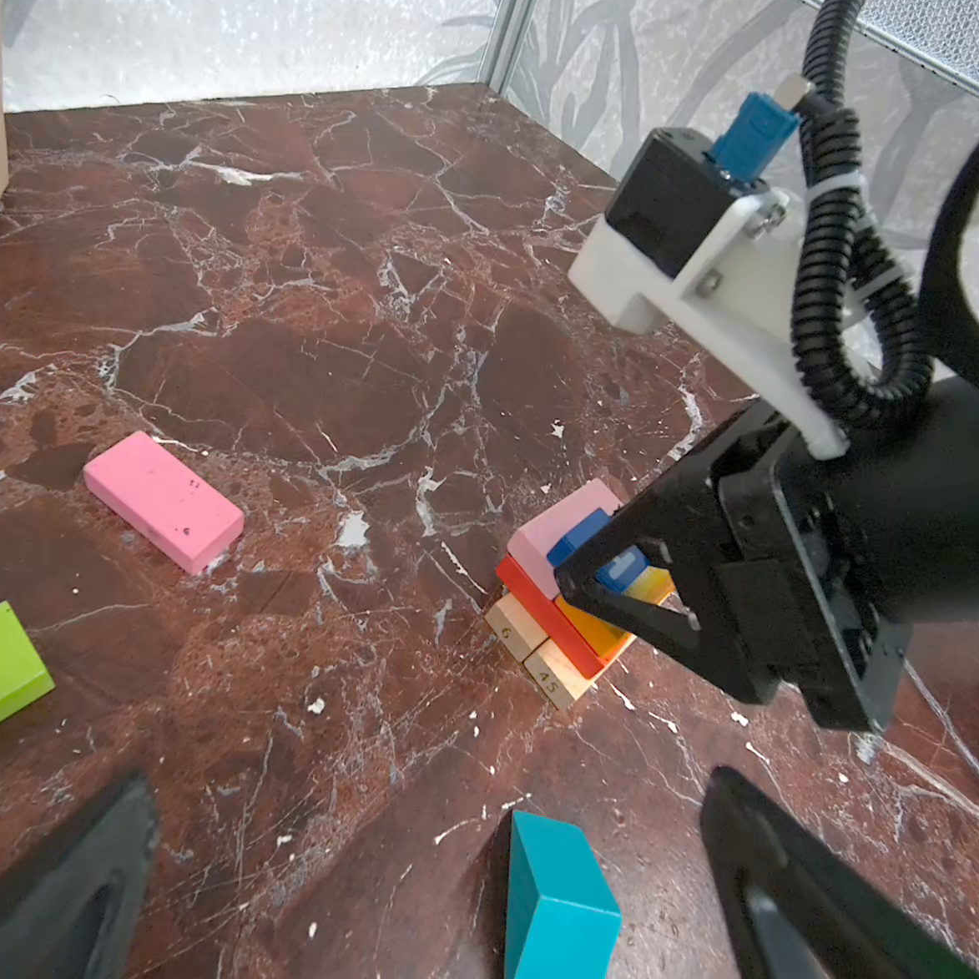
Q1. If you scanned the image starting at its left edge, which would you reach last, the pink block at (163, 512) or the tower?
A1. the tower

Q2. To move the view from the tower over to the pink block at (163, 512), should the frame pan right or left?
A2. left

